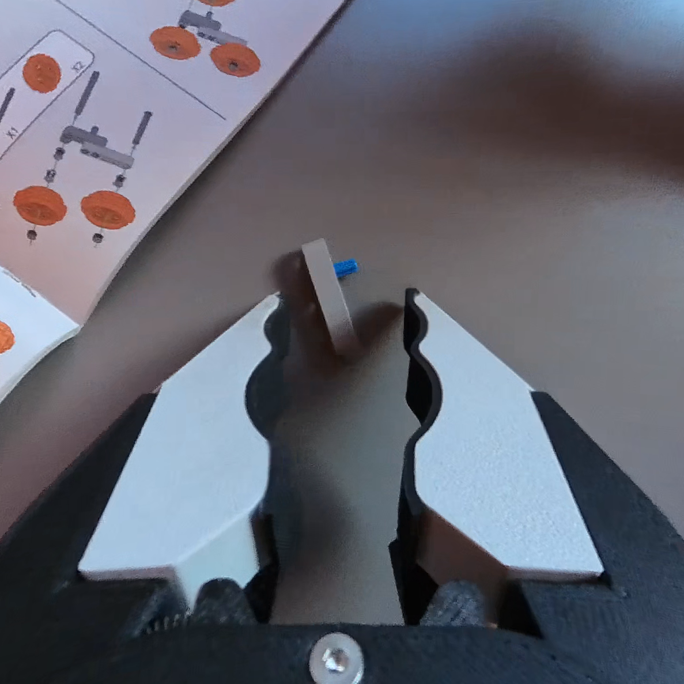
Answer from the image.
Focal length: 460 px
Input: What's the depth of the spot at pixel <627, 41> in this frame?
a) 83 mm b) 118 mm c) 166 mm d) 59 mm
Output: c) 166 mm
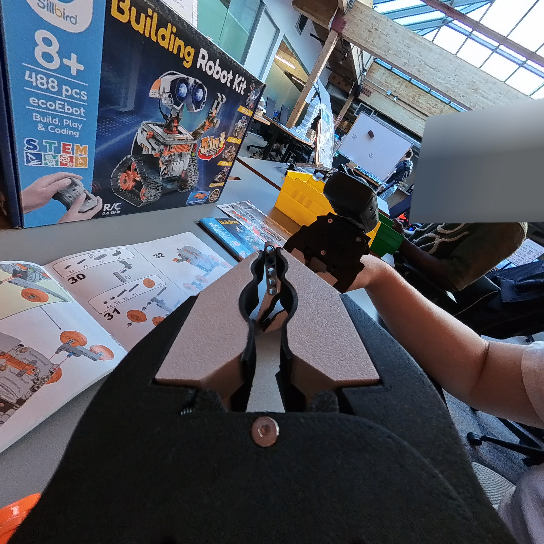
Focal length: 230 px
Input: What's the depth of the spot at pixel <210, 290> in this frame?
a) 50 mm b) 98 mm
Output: b) 98 mm
